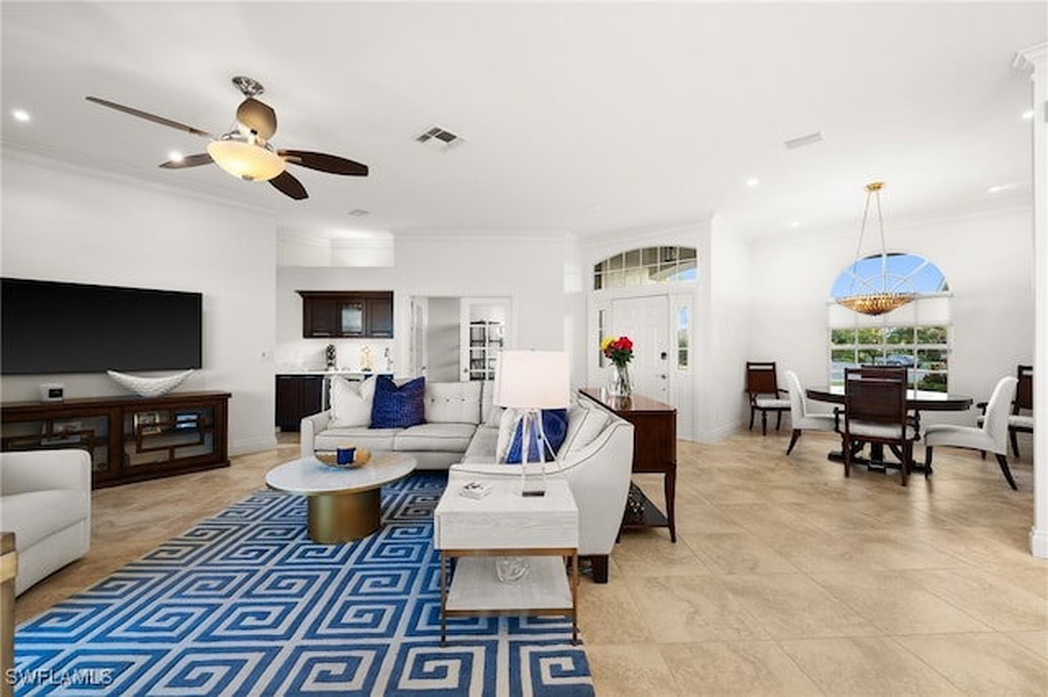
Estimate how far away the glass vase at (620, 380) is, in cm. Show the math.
Opposite edges: (616, 364), (616, 396)
True size ≈ 24.5 cm
Size in pixels = 396 − 364 = 32 px
Focal length ≈ 430 px
Distance = focal length × true size ÷ size in pixels = 430 × 24.5 ÷ 32 = 329.2 cm
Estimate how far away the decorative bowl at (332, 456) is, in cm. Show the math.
Opposite edges: (314, 456), (371, 456)
True size ≈ 38.6 cm
Size in pixels = 371 − 314 = 57 px
Distance = focal length × true size ÷ size in pixels = 430 × 38.6 ÷ 57 = 291.2 cm
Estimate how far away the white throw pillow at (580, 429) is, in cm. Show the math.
Opposite edges: (597, 405), (561, 458)
True size ≈ 36.1 cm
Size in pixels = √((597 − 561)² + (458 − 405)²) = 64 px
Distance = focal length × true size ÷ size in pixels = 430 × 36.1 ÷ 64 = 242.5 cm
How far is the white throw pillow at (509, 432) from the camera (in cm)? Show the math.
Opposite edges: (513, 409), (496, 463)
True size ≈ 36.5 cm
Size in pixels = √((513 − 496)² + (463 − 409)²) = 57 px
Distance = focal length × true size ÷ size in pixels = 430 × 36.5 ÷ 57 = 275.4 cm
